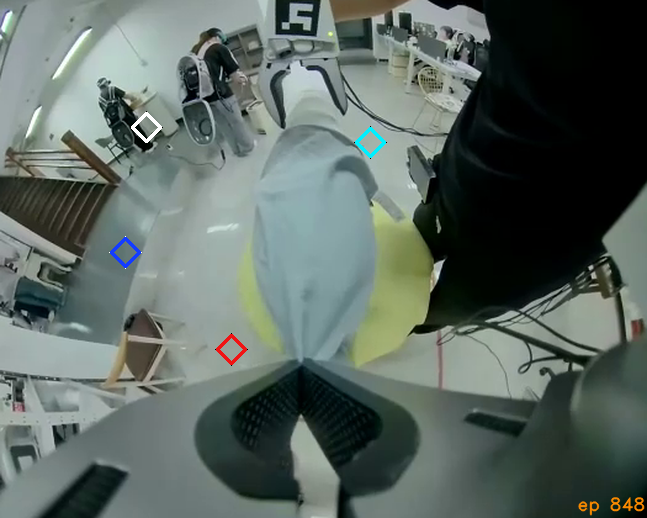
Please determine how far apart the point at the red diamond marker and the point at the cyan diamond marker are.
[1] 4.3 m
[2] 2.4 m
2
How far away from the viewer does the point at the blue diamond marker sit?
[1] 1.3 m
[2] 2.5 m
1
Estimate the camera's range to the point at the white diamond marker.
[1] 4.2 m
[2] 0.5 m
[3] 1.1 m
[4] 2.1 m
4
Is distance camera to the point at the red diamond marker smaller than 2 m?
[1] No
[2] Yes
2
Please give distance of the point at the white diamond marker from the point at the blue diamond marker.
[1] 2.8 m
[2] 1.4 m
1
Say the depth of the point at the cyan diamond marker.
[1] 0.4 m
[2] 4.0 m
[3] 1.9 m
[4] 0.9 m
3
